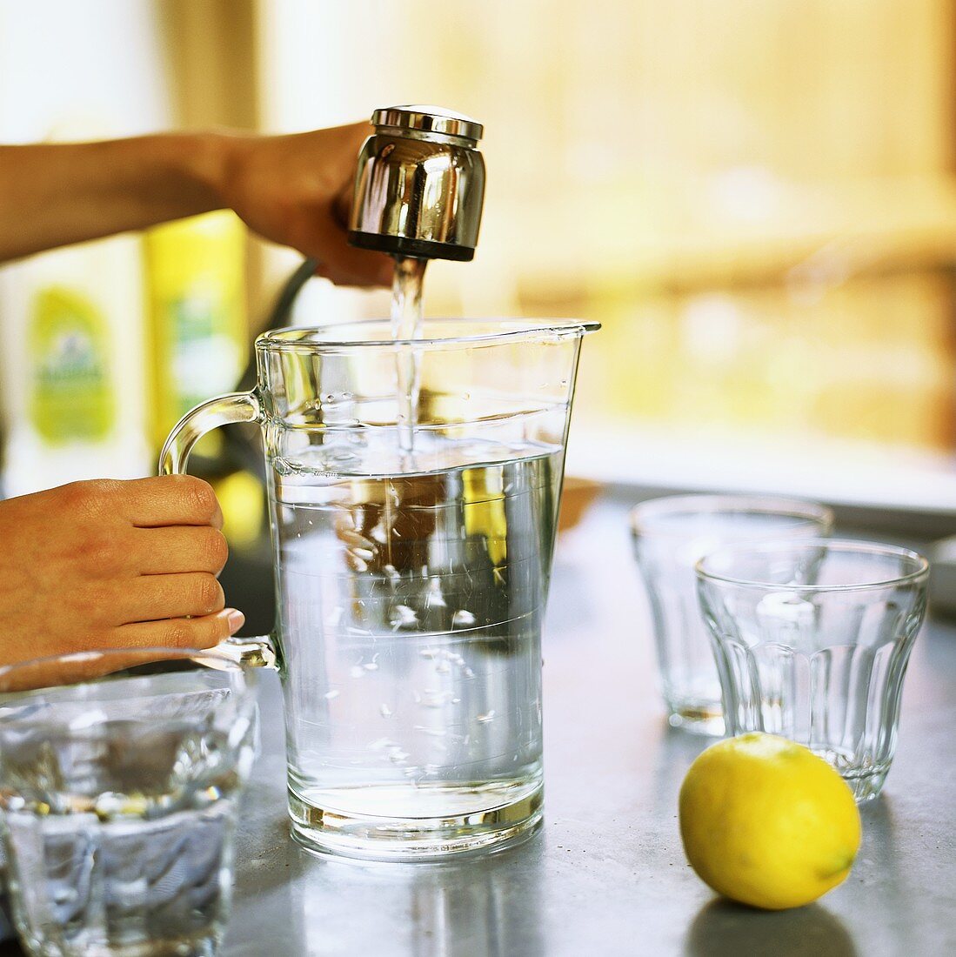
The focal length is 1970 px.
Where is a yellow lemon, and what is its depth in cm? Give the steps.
Position in the image: (768, 822)
Edges: (690, 768), (847, 873)
Size in the image = √((847 − 690)² + (873 − 768)²) = 189 px
Physical size ≈ 6.3 cm
Distance from the camera = focal length × physical size / size in the image = 1970 × 6.3 / 189 = 65.7 cm
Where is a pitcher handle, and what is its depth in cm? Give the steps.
Position in the image: (177, 465)
Edges: (203, 402), (248, 664)
Size in the image = √((248 − 203)² + (664 − 402)²) = 266 px
Physical size ≈ 9.7 cm
Distance from the camera = focal length × physical size / size in the image = 1970 × 9.7 / 266 = 71.8 cm
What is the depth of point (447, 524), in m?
0.687
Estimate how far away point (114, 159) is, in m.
0.983
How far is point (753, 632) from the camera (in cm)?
77.7
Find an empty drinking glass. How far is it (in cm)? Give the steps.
Position in the image: (818, 645)
Edges: (765, 544), (885, 779)
Size in the image = √((885 − 765)² + (779 − 544)²) = 264 px
Physical size ≈ 10.4 cm
Distance from the camera = focal length × physical size / size in the image = 1970 × 10.4 / 264 = 77.6 cm
